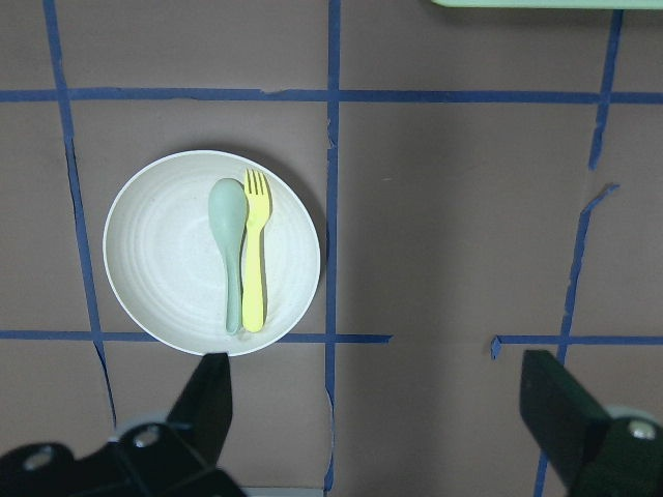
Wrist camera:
(1) Does the direction the gripper faces take it within 50 millimetres of the grey-green spoon at pixel (226,206)?
Solution: no
(2) Determine the lateral and vertical displacement of the end effector required to align it with the fork at pixel (256,191) in the gripper's frame. Measure in millimeters.
Solution: left 95, then up 30
(3) For the plate at pixel (162,258), what's the left/right correction for the gripper, in millimeters?
Solution: left 192
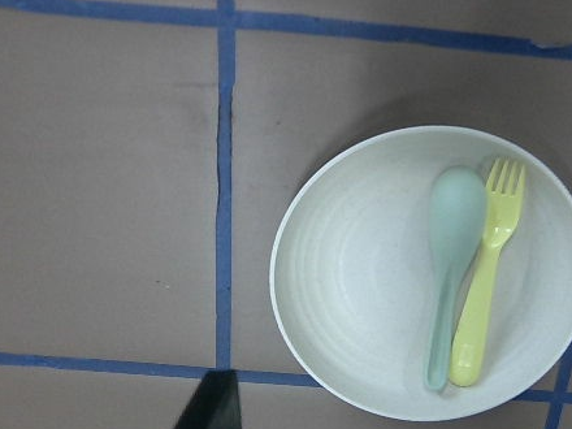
(4) Determine the lateral and vertical displacement of the end effector required to align it with the spoon at pixel (458,196) in the gripper's frame. Measure in millimeters.
Solution: right 34, then up 18
(5) For the fork at pixel (506,180), what's the left/right correction for the gripper, in millimeters?
Solution: right 62
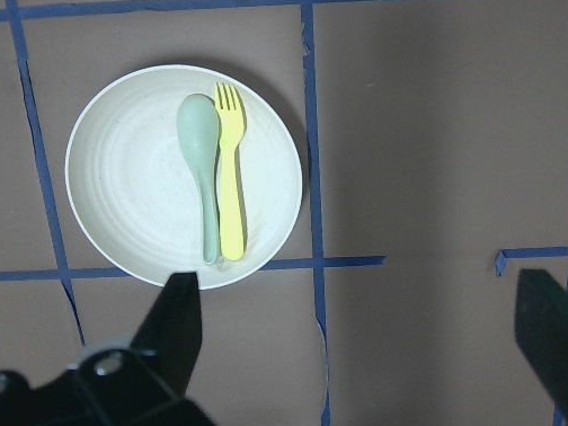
(6) Determine the lateral and vertical displacement of the end effector required to align it with the fork at pixel (228,105) in the gripper's frame. Measure in millimeters.
Solution: left 94, then up 22
(7) For the grey-green spoon at pixel (198,124), what's the left/right correction for the gripper, in millimeters?
Solution: left 118
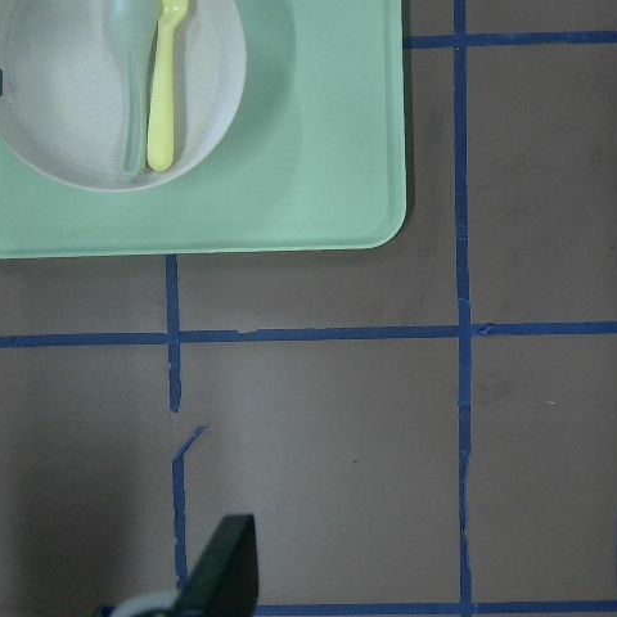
(8) Determine the lateral and vertical displacement of the end effector required to align it with the spoon at pixel (162,106) in the gripper's frame. Measure in millimeters.
Solution: left 194, then up 186
